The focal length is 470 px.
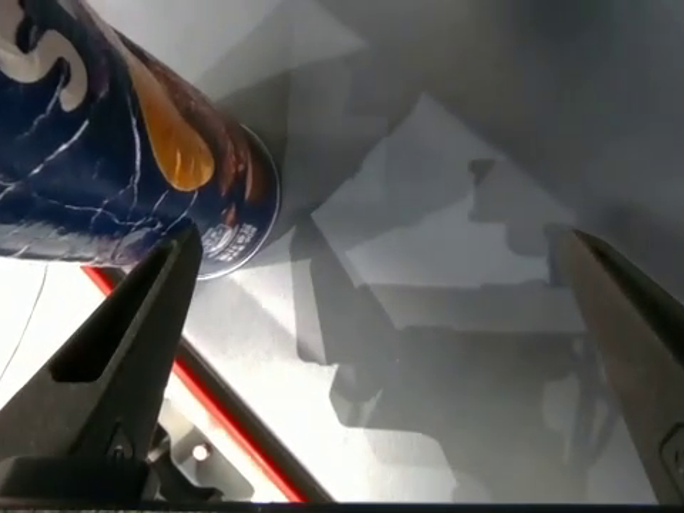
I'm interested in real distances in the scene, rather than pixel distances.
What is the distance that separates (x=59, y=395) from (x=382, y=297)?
139mm

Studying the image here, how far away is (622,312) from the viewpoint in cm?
9.7

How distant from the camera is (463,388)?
0.188 meters

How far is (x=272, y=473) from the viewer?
7.37 inches

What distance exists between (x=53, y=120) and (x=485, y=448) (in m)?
0.178

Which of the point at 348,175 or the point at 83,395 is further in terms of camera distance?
the point at 348,175

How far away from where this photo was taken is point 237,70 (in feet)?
0.733

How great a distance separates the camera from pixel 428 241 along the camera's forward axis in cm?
20.0

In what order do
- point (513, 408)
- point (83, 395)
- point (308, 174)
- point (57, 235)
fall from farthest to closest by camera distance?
point (308, 174) → point (513, 408) → point (57, 235) → point (83, 395)

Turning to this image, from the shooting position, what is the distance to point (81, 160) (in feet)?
0.289

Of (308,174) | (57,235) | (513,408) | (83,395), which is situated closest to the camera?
(83,395)

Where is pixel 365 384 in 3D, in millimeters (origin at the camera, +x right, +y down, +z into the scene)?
(10, 53, 192)

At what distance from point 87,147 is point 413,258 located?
13.8 cm

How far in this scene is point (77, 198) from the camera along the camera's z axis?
92 millimetres

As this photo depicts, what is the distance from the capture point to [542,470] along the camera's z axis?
17.9cm

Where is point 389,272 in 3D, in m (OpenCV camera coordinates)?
(0.021, 0.007, 0.199)

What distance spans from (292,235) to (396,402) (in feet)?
0.273

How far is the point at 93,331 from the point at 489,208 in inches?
6.33

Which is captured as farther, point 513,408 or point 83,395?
point 513,408

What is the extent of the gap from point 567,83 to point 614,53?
0.085 feet

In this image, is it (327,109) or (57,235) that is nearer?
(57,235)

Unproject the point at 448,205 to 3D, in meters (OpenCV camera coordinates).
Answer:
(0.046, -0.022, 0.201)

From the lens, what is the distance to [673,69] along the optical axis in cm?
20.1
